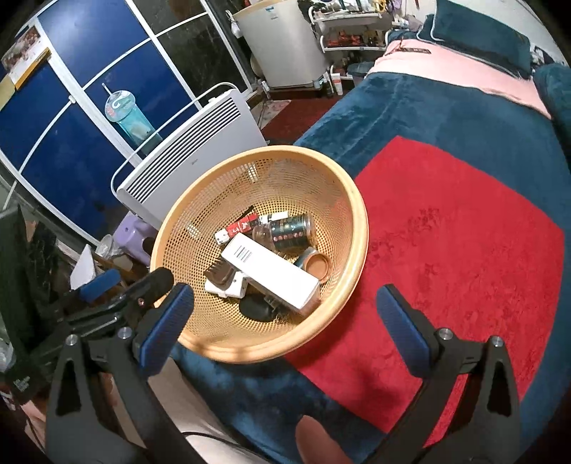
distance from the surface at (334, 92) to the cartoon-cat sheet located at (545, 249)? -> I'd need a view that shows the cartoon-cat sheet, and this one doesn't.
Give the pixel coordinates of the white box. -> (271, 273)
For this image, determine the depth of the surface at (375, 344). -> 21.3 cm.
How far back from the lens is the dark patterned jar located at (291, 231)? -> 28.1 cm.
